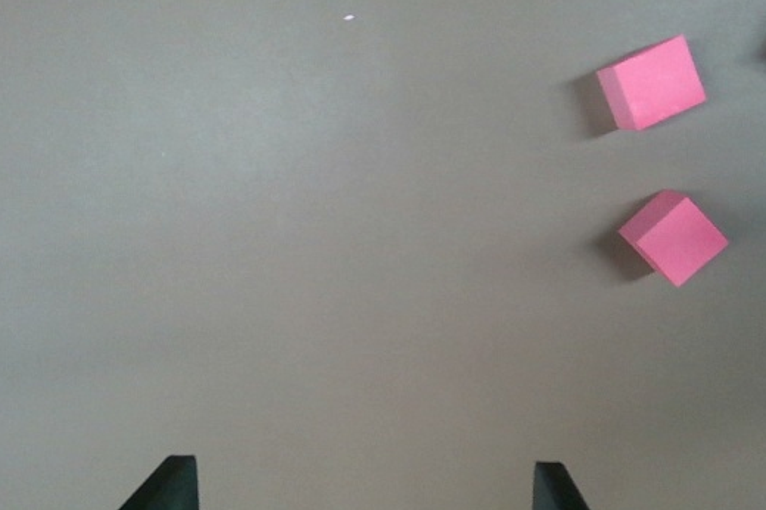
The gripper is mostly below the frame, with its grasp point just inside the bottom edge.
* **TCP vertical move in camera frame for the pinkish-red block seen at x=651, y=84:** Up.
* **camera range to the pinkish-red block seen at x=651, y=84:** 0.481 m.
* **the pinkish-red block seen at x=651, y=84 side-to-side offset from the fingertips:** Right 0.221 m.
